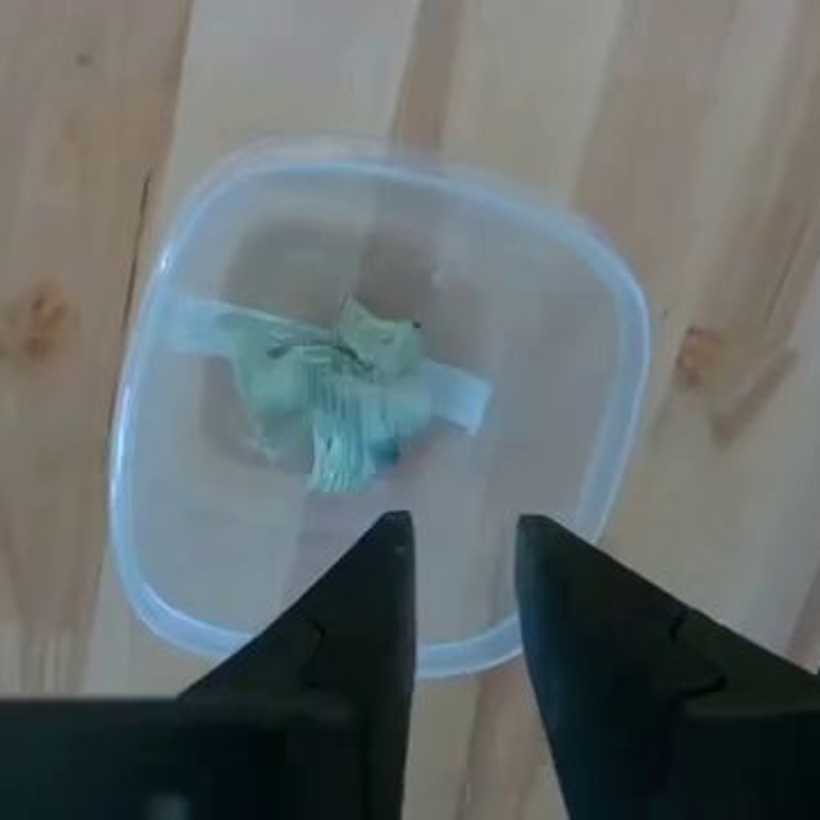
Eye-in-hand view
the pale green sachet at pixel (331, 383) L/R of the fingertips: left
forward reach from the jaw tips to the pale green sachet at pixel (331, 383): 60 mm
